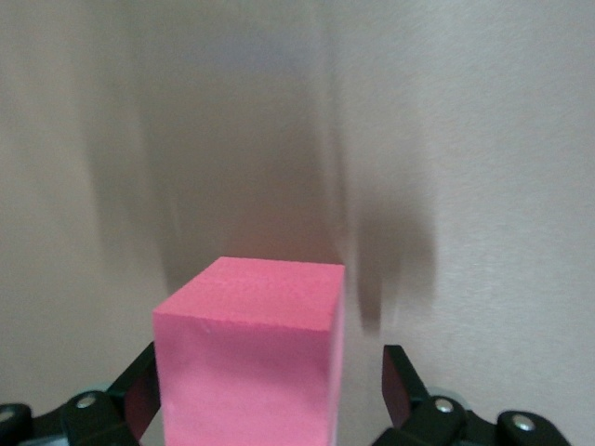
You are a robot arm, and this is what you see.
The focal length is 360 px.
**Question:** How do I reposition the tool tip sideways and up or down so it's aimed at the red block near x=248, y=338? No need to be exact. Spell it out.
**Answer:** Left: five millimetres, up: thirty-three millimetres.

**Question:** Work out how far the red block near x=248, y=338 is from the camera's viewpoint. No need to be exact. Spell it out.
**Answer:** One hundred nine millimetres.

